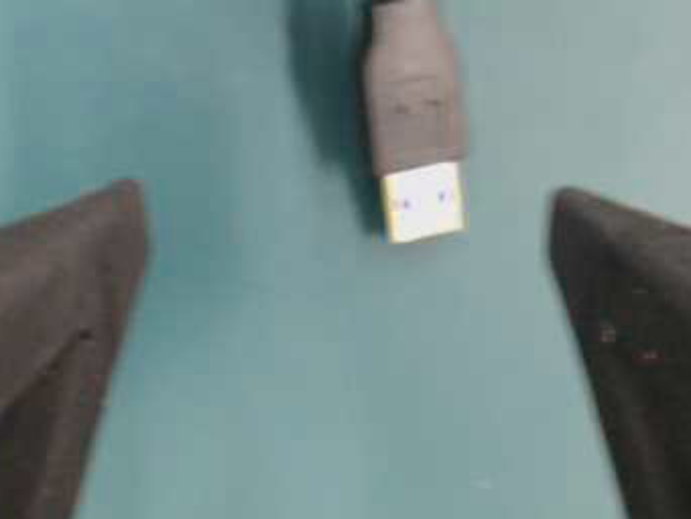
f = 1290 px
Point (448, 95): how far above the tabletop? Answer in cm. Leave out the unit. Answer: 1.7
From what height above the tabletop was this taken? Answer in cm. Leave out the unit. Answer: 21.3
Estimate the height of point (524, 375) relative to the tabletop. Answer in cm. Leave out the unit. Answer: 0.0
